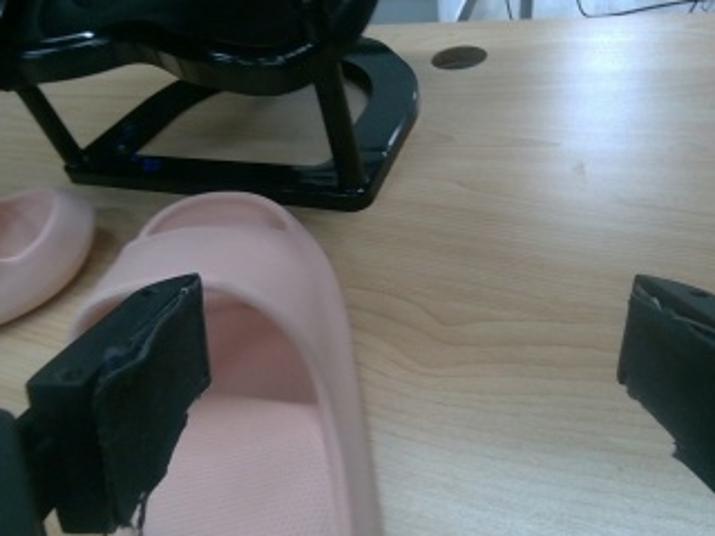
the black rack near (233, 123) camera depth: 41.8 centimetres
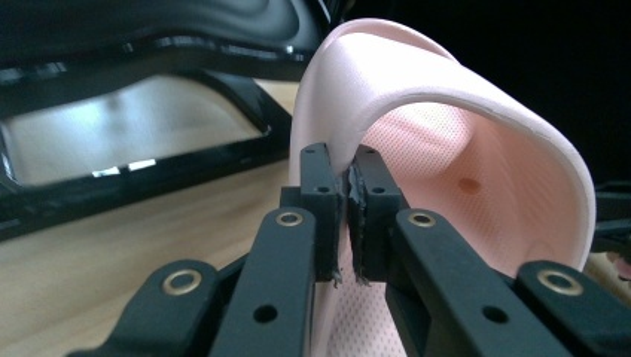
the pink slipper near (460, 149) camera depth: 20.2 centimetres
